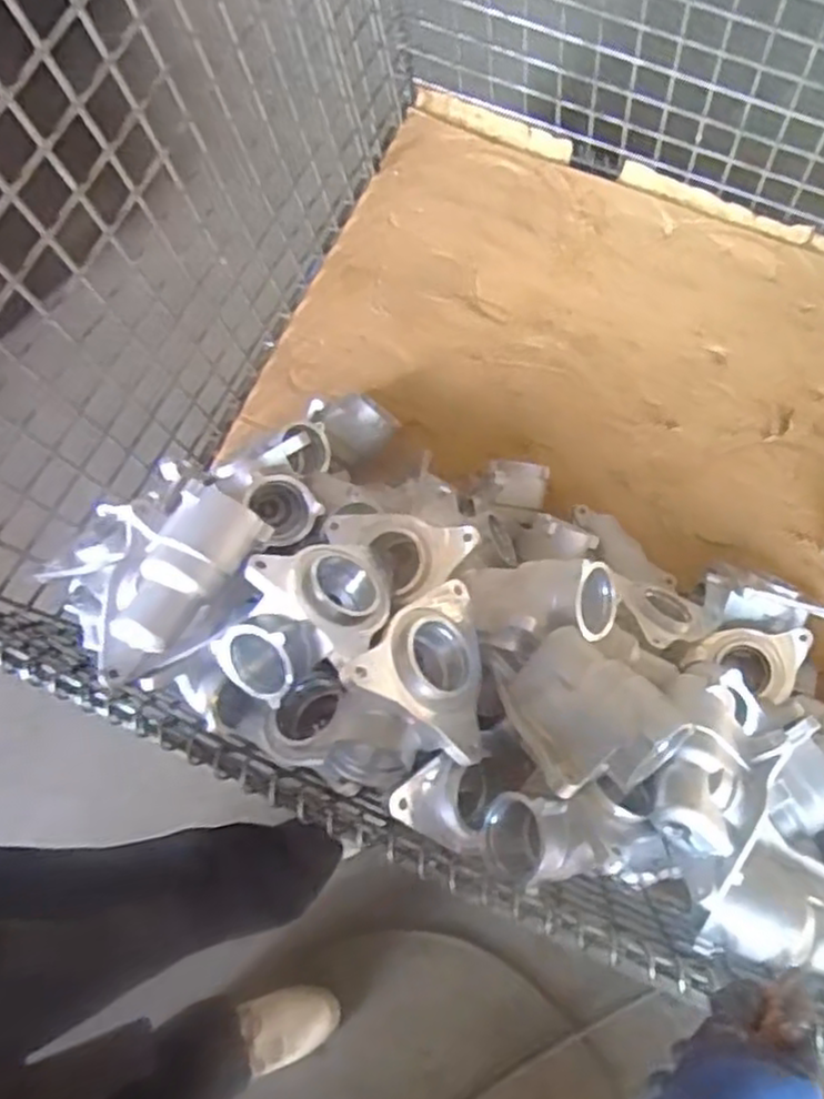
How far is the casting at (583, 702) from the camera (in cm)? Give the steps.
Edges: (526, 660), (651, 775)
Actual size ~ 14.9 cm
Apparent size = sqrt((651 - 526)**2 + (775 - 660)**2) = 170 px
Focal length ~ 820 px
Distance = focal length * actual size / apparent size = 820 * 14.9 / 170 = 71.9 cm
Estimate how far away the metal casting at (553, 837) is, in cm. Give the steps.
Edges: (483, 841), (646, 830)
Actual size ~ 13.5 cm
Apparent size = sqrt((646 - 483)**2 + (841 - 830)**2) = 163 px
Distance = focal length * actual size / apparent size = 820 * 13.5 / 163 = 67.9 cm
